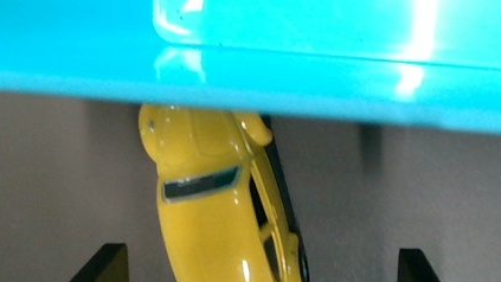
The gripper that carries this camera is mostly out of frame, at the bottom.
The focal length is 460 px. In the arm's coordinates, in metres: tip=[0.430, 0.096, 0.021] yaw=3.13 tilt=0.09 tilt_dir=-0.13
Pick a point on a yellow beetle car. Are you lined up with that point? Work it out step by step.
Yellow beetle car: at (232, 237)
Going straight down, the gripper lands at: (264, 271)
Error right in the picture ≈ -0.010 m
Error up in the picture ≈ 0.014 m
Picture right, in the arm's axes = (cos(yaw), sin(yaw)) = (cos(3.13), sin(3.13)) = (-1.000, 0.012)
Picture up, in the arm's axes = (-sin(yaw), cos(yaw)) = (-0.012, -1.000)
Move = error right × picture right + error up × picture up = -0.010 × (-1.000, 0.012) + 0.014 × (-0.012, -1.000) = (0.010, -0.014) m
Goal = tip + move = (0.430, 0.096) + (0.010, -0.014) = (0.440, 0.082) m
Length of the move = √(0.010² + (-0.014)²) = 0.017 m
Lined up (within 0.02 m)? 0.017 < 0.02, so yes
